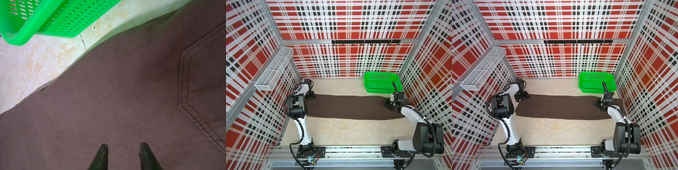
Q: How far into the scene is the trousers at pixel column 117, row 101, counting from the camera in cm?
A: 17.5
Q: depth of the surface at column 66, row 61
Give it in cm.
A: 26.9
Q: Depth comparison between the surface at column 154, row 164 and the surface at column 119, row 12: which is farther?
A: surface at column 119, row 12
Q: Measure how far the trousers at pixel column 117, row 101 and the surface at column 154, row 164 are from each other. Give it in cm.
A: 11.0
Q: Estimate depth: the surface at column 125, row 141. Give it in cm.
A: 17.4
Q: From the camera, how far is the surface at column 179, row 158 in cm?
A: 13.3
Q: Where along the depth axis is the surface at column 16, row 60, counting from the camera in cm?
A: 40.1
Q: What distance separates the surface at column 102, row 39 from the camera in cm?
A: 21.7
